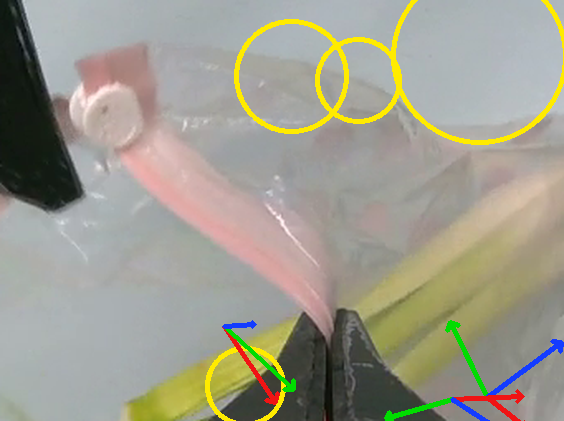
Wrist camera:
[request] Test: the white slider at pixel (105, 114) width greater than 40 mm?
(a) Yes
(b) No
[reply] b
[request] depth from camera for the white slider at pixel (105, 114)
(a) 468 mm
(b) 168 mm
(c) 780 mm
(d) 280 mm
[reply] b
